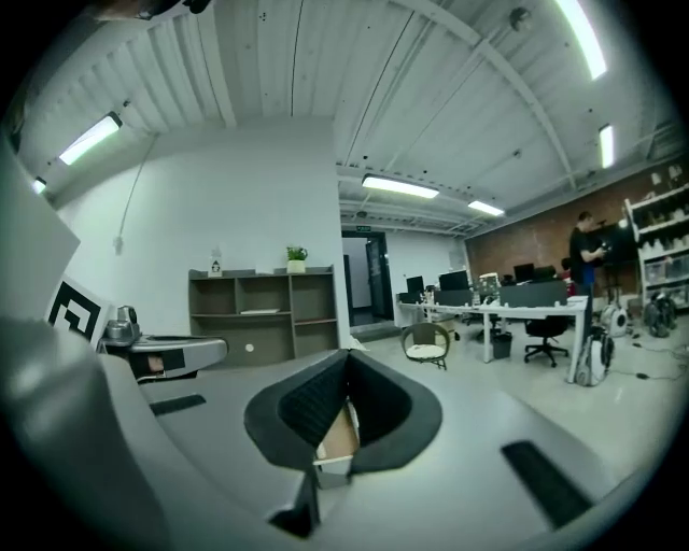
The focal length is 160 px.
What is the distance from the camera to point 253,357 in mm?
829

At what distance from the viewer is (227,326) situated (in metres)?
0.812

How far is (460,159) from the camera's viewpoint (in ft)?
5.604

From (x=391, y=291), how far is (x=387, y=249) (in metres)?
0.995

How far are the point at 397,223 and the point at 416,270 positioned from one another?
49.39 inches

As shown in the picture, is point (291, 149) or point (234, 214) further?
point (291, 149)

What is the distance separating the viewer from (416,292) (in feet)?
9.820

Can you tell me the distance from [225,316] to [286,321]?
34.6 cm

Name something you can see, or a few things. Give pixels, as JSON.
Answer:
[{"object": "drawer", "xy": [338, 437]}]

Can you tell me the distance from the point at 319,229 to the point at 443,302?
7.402ft

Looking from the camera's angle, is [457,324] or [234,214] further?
[457,324]

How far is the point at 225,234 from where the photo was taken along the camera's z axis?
0.878m

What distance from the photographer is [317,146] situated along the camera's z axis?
1127 millimetres

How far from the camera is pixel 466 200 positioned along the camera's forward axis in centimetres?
252.9

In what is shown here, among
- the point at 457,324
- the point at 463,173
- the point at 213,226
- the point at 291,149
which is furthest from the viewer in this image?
the point at 457,324

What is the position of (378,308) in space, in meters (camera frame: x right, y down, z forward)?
(0.741, 0.907, 3.959)

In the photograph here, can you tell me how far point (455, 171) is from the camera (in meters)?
1.964

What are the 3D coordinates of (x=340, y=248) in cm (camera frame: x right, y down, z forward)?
(-5.3, -15.9, 106.9)
